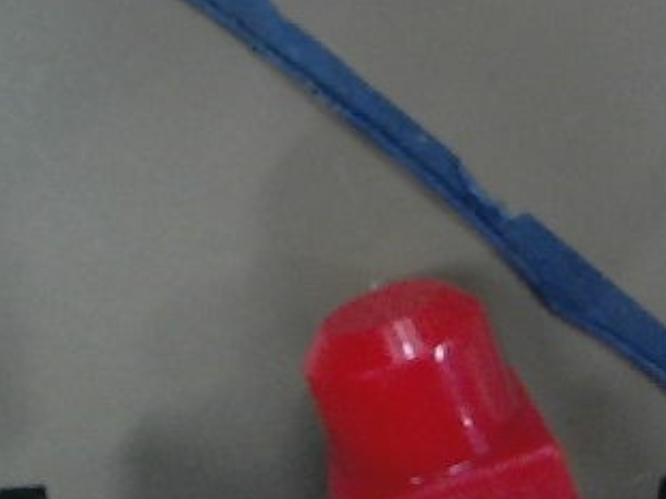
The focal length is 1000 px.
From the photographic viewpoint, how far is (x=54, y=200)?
0.492 ft

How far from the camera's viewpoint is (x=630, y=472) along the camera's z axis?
165 millimetres

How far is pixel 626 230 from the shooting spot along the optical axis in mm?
156

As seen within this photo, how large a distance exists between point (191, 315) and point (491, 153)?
0.172 ft

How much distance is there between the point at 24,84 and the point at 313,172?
1.79 inches

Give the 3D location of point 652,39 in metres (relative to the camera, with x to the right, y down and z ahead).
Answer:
(0.048, -0.031, 0.149)

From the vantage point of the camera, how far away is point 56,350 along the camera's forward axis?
15.6 centimetres

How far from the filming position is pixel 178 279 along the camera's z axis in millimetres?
154

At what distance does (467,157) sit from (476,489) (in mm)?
49

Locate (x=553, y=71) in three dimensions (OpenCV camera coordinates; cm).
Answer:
(3.3, -2.7, 15.0)

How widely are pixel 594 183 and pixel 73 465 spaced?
0.303 feet

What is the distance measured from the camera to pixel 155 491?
0.531ft

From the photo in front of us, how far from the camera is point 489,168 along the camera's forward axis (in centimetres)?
15.3

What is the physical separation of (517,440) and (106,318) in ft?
0.211

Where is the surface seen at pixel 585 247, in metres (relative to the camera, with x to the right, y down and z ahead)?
(0.039, -0.001, 0.157)

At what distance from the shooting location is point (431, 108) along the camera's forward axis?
150 millimetres

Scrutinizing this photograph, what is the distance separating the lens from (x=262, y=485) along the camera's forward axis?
16.3 cm

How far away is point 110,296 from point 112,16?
43mm
